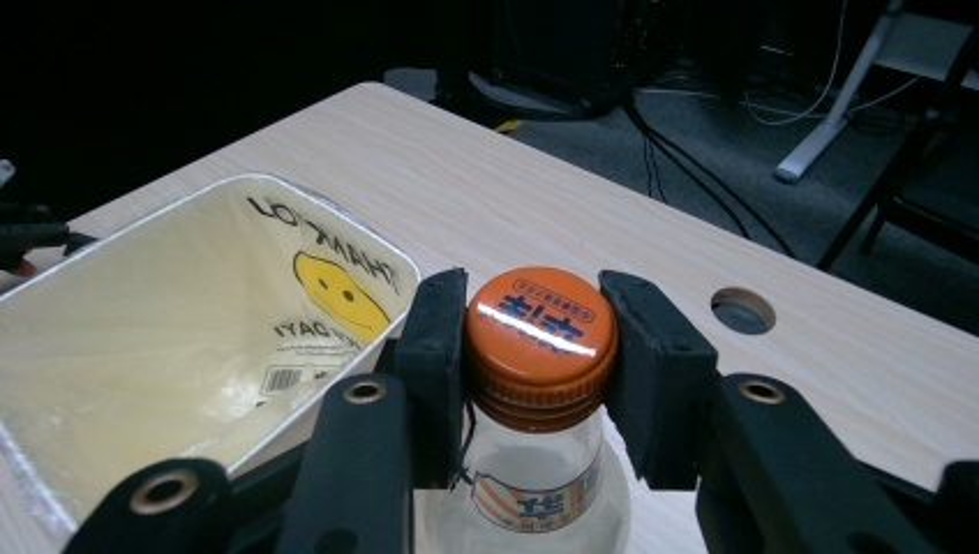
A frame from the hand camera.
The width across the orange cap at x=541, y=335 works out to 1.0in.
